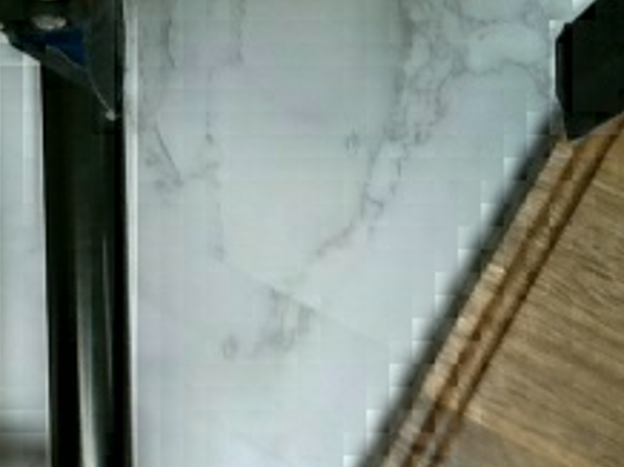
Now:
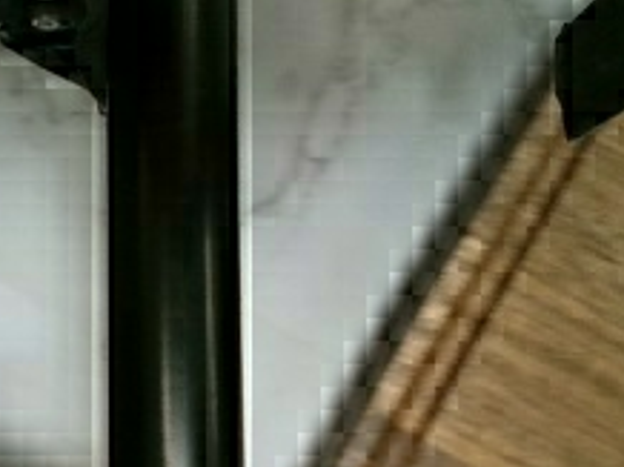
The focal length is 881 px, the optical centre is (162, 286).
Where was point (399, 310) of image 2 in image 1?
[443, 319]
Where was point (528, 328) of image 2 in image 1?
[541, 331]
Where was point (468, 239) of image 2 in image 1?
[491, 265]
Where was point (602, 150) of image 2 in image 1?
[596, 192]
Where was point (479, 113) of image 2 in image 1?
[502, 159]
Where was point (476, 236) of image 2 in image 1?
[497, 263]
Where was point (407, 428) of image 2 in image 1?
[450, 406]
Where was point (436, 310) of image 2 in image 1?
[469, 319]
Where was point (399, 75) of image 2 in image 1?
[440, 136]
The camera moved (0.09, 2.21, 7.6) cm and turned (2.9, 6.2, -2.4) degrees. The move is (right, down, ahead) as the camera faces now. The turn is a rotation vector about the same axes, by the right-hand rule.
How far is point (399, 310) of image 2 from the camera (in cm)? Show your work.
In image 1: (443, 319)
Lens distortion: small
Without the rotation = (443, 319) rotated by (-2.9, -6.2, 2.4) degrees = (339, 372)
Parallax in y = 372 - 310 = 62 px
Pixels from centre = 372 - 286 = 86 px
Depth = (focal length * move down - pixels from centre * move ahead) / parallax = (881 * 2.21 - 86 * 7.6) / 62 = (1947.01 - 653.6) / 62 = 1293.41 / 62 = 20.9 cm
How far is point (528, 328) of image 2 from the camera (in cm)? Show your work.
In image 1: (541, 331)
Lens distortion: small
Without the rotation = (541, 331) rotated by (-2.9, -6.2, 2.4) degrees = (431, 387)
Parallax in x = 431 - 528 = -97 px
Pixels from centre = 431 - 162 = 269 px
Depth = (focal length * move right - pixels from centre * move ahead) / parallax = (881 * 0.09 - 269 * 7.6) / (-97) = (79.29 - 2044.4) / (-97) = -1965.11 / (-97) = 20.3 cm
